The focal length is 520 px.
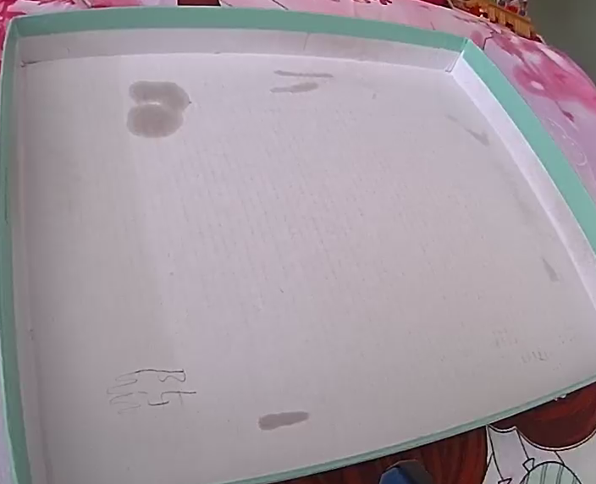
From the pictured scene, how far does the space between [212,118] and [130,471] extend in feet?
0.56

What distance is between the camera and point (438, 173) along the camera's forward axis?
28.2 cm

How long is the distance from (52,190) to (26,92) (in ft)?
0.23

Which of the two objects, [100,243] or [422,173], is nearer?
[100,243]

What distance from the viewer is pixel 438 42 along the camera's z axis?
0.34m

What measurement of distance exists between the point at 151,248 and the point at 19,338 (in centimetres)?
6.3

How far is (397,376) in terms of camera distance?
0.20m

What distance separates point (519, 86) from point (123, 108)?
1.026 feet

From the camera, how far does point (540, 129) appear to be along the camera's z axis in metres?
0.30

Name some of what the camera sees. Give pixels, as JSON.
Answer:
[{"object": "empty tray", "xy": [13, 238]}]

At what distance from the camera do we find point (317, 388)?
0.611 ft

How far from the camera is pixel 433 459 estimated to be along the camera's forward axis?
0.19 m

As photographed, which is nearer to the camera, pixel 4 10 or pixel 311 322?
pixel 311 322

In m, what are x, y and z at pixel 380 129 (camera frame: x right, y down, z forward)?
(0.048, -0.063, 0.289)

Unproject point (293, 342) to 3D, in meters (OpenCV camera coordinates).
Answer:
(-0.001, 0.037, 0.194)

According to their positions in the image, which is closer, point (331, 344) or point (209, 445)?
point (209, 445)

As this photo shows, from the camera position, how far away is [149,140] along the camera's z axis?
9.16 inches

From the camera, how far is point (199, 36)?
0.28m
